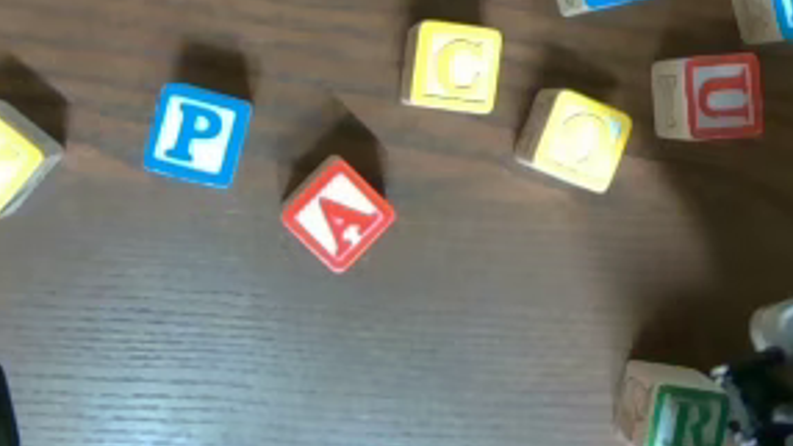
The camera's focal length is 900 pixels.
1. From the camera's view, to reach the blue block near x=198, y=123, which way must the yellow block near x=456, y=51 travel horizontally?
Left.
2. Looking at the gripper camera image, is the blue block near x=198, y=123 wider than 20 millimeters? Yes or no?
Yes.
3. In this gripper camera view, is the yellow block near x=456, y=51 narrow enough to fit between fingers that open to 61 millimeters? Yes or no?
Yes.
